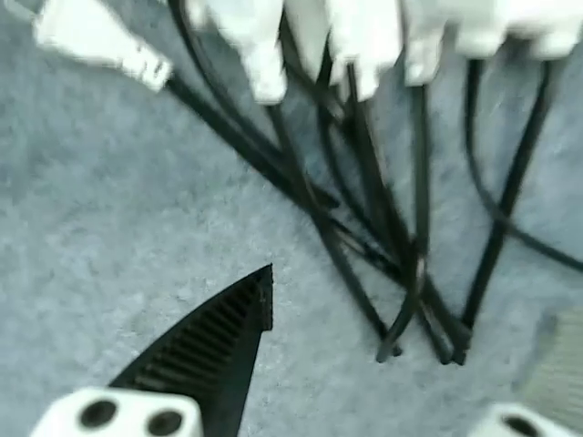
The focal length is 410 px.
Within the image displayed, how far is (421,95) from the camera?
0.132 metres

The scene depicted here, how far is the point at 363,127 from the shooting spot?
0.128 metres

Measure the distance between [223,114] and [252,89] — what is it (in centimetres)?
1.3

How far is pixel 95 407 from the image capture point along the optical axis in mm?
73

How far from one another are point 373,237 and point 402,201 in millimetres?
17

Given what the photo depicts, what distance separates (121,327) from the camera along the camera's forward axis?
18.0 centimetres

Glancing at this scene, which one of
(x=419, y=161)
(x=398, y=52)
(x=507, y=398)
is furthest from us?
(x=507, y=398)

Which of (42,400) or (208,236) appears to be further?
(42,400)

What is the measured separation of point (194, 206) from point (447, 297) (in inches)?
4.20

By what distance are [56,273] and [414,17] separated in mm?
163

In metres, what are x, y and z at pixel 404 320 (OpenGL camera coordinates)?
(0.046, -0.041, -0.165)

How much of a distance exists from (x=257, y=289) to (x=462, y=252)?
8.5 centimetres

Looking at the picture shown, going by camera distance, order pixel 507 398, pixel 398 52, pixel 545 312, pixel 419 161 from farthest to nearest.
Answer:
1. pixel 507 398
2. pixel 545 312
3. pixel 419 161
4. pixel 398 52

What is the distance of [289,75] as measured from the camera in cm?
12.9

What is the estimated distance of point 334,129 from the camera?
0.456ft

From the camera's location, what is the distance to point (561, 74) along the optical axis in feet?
0.425

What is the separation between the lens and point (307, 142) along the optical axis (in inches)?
5.58

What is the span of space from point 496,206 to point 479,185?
0.42 inches

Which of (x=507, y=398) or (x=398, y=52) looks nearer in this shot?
(x=398, y=52)

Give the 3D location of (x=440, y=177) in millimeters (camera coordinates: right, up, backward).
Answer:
(53, 14, -145)

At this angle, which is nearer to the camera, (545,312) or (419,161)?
(419,161)

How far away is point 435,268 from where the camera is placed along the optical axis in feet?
0.529

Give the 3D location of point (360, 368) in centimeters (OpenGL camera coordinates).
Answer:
(3.1, -6.8, -18.6)
